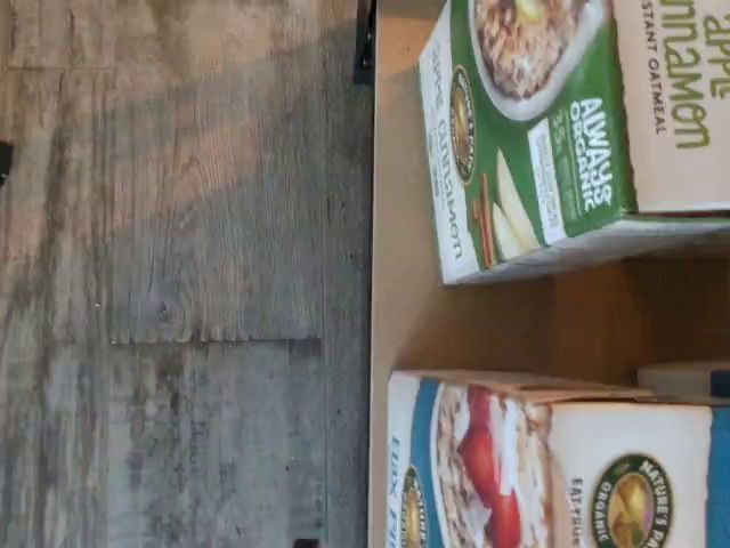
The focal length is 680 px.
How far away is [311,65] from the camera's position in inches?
18.25

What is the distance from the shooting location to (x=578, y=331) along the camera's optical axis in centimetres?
37.8

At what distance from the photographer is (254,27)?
0.463 m

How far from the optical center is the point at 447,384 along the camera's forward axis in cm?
24.6

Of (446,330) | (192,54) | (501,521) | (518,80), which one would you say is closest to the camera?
(501,521)

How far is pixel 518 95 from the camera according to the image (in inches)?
9.04

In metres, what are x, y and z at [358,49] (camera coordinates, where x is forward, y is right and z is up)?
(0.435, -0.010, 0.149)

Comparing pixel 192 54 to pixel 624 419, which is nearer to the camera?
pixel 624 419

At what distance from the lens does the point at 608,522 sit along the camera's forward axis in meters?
0.171

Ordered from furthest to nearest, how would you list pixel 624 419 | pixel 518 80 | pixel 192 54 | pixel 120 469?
pixel 192 54 → pixel 120 469 → pixel 518 80 → pixel 624 419

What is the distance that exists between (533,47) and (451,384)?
0.376 feet

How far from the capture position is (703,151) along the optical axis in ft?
0.582

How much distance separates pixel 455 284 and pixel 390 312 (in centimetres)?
3.8

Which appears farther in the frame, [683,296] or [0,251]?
[0,251]

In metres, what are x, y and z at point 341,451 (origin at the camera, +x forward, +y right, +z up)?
(0.439, -0.021, -0.105)

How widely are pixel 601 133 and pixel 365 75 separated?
29.4 centimetres

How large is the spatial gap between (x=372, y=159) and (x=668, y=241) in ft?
0.645

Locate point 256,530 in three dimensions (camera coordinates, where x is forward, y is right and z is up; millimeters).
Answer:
(429, -74, -151)

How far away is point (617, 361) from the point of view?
0.378 metres

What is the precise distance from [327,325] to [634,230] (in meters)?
0.280

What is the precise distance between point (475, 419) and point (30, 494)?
1.073ft

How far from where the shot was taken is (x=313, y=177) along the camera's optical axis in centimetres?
45.5

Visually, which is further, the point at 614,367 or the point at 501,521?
the point at 614,367
